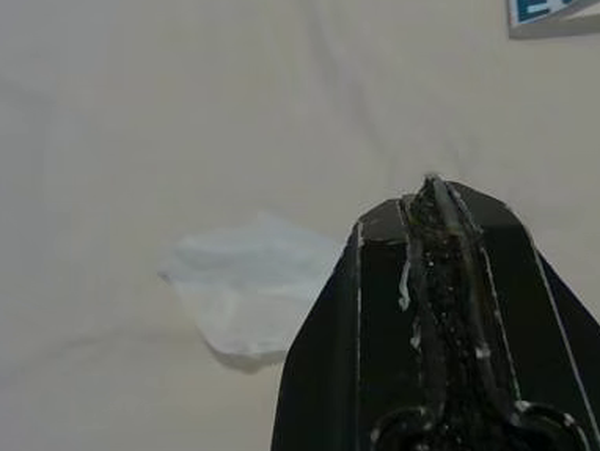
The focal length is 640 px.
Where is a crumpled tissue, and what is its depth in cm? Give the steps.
Location: (248, 278)
Opposite edges: (205, 342), (275, 217)
Apparent span = √((275 - 205)² + (342 - 217)²) = 143 px
Physical span ≈ 8.6 cm
Depth = focal length × physical span / apparent span = 640 × 8.6 / 143 = 38.5 cm
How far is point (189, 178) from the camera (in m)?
0.446
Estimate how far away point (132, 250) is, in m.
0.411
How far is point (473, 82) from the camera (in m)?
0.461
